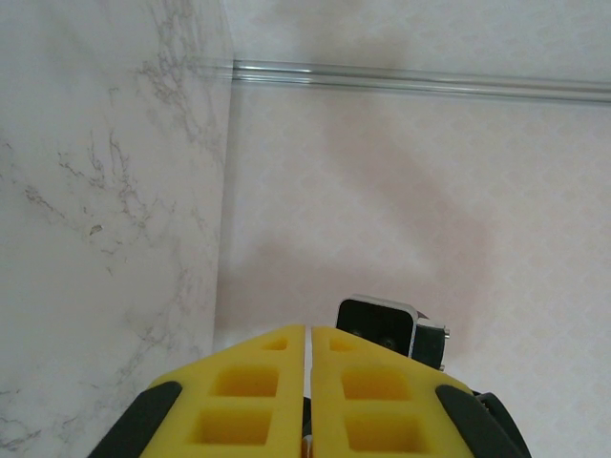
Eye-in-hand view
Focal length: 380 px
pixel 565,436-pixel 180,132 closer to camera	Pixel 180,132
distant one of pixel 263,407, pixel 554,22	Pixel 554,22
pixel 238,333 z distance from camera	67.2 cm
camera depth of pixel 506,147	75.1 cm
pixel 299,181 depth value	72.1 cm
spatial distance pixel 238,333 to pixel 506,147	64.0 cm
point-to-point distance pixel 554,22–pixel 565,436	71.6 cm
